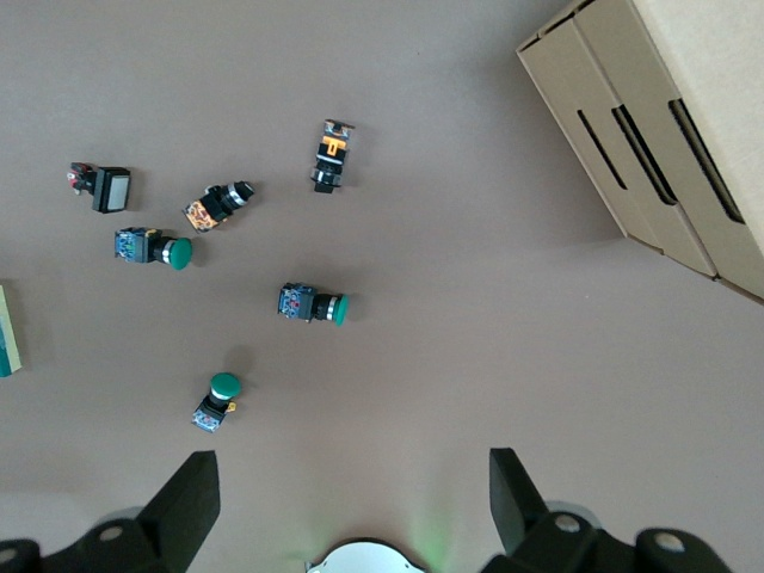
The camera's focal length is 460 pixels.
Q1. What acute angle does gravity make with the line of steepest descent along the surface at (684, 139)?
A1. approx. 1°

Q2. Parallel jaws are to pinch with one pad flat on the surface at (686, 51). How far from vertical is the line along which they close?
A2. approx. 1°

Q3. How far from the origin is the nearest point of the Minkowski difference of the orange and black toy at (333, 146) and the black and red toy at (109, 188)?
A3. approx. 0.21 metres

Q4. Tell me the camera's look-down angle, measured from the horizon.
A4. approx. 71°

